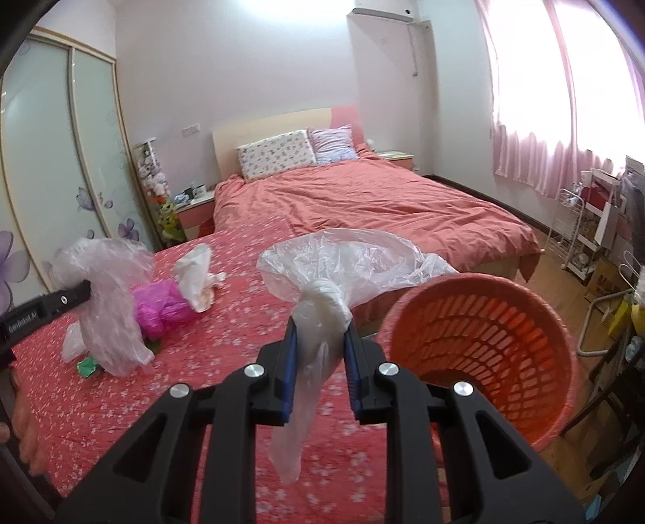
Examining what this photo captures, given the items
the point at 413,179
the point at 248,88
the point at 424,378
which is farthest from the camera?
the point at 248,88

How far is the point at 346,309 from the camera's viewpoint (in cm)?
10.6

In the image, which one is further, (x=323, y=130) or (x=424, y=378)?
(x=323, y=130)

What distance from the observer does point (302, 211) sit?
1280 mm

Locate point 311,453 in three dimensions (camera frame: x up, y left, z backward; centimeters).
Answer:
(-15.6, 0.8, -16.0)

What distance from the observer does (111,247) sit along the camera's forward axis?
5.59 inches

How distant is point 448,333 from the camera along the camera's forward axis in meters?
0.375

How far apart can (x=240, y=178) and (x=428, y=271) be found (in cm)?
219.6

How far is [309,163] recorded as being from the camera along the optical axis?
2.117m

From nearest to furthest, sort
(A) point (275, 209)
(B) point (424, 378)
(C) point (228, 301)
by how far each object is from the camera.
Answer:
(C) point (228, 301) → (B) point (424, 378) → (A) point (275, 209)

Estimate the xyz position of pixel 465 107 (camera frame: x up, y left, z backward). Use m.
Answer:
(1.750, -1.601, -2.011)

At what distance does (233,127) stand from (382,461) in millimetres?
2485

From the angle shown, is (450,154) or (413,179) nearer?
(413,179)

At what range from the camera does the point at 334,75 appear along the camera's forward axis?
203.9 centimetres

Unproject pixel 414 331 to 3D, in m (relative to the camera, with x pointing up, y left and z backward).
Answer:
(-0.101, -0.139, -0.344)

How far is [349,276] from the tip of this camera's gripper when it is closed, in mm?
38

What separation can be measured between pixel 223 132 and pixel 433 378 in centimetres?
241.3

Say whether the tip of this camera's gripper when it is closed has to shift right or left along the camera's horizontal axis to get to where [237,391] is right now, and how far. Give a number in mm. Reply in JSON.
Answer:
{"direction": "left", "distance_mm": 26}

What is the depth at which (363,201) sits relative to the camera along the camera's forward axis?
1305mm

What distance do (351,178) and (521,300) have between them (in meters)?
1.579

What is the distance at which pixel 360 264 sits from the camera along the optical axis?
156 mm

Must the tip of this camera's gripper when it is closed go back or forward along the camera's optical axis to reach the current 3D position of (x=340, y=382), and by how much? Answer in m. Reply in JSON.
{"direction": "forward", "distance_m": 0.089}

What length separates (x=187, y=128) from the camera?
1872 mm

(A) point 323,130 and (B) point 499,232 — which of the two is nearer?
(B) point 499,232

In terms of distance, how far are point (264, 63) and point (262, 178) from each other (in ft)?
4.062

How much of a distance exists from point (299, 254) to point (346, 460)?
168mm

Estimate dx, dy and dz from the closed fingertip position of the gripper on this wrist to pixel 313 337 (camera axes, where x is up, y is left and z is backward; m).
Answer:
(0.005, 0.004, 0.026)
